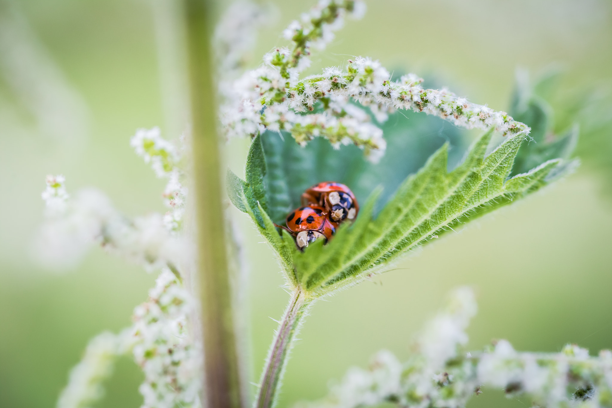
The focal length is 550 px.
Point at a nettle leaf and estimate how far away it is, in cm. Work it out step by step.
Location: (374, 225)
Endpoints: (242, 210), (565, 169)
Size in pixels = sqrt((565 - 242)^2 + (210 - 169)^2) = 326 px
Actual size ≈ 3.3 cm
Distance from the camera = focal length * actual size / size in pixels = 550 * 3.3 / 326 = 5.6 cm
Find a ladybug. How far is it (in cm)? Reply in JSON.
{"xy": [333, 200], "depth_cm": 6.1}
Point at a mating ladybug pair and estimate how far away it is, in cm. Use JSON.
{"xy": [322, 212], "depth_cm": 6.0}
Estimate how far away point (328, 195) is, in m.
0.061
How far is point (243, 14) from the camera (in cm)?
5.0
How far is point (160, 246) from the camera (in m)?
0.045
